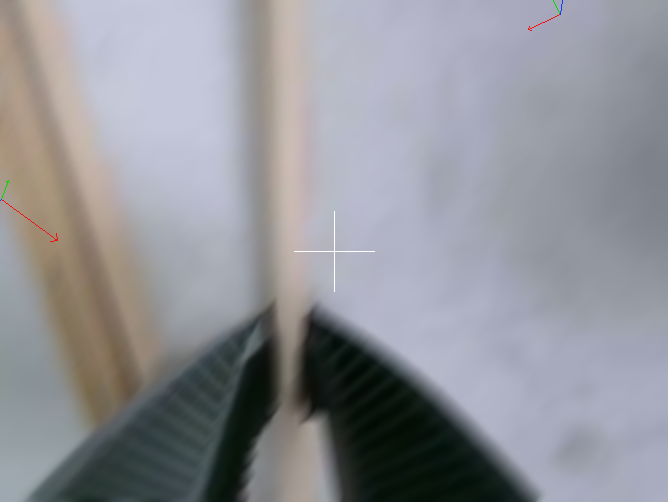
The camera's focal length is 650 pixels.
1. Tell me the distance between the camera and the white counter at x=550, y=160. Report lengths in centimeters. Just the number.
12.1
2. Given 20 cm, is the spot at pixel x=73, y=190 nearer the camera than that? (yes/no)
Yes.
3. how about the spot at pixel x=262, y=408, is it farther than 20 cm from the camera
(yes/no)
No.
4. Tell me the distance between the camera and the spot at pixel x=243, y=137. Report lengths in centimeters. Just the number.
12.2
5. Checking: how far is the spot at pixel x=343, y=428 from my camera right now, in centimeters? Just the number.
10.4
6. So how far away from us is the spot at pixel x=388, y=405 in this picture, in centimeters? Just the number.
10.7
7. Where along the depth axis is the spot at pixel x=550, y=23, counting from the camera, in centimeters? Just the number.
11.1
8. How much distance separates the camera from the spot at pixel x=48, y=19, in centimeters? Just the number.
11.0
